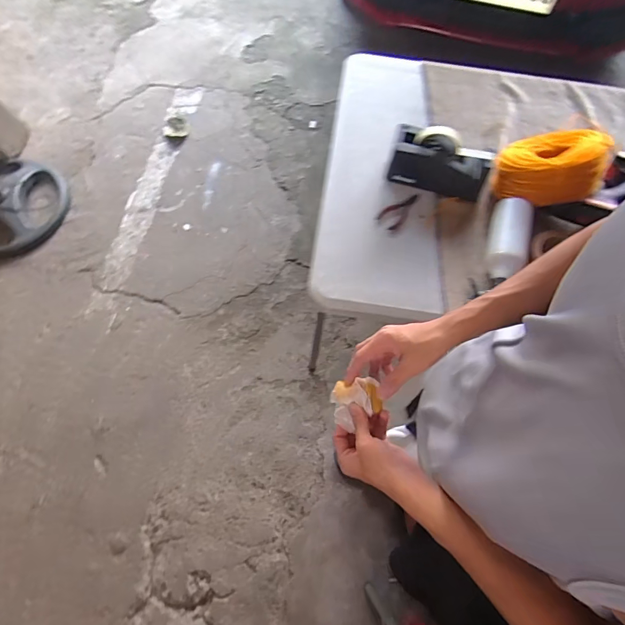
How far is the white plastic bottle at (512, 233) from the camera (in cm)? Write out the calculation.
Edge pixels: (514, 197), (503, 280)
Physical span across the line of sight ≈ 15.9 cm
Span in the image = √((514 - 503)² + (280 - 197)²) = 84 px
Focal length ≈ 400 px
Depth = focal length · physical span / span in the image = 400 · 15.9 / 84 = 75.7 cm
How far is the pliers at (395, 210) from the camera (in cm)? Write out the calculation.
Edge pixels: (419, 196), (387, 228)
Physical span across the line of sight ≈ 9.6 cm
Span in the image = √((419 - 387)² + (228 - 196)²) = 45 px
Depth = focal length · physical span / span in the image = 400 · 9.6 / 45 = 85.3 cm
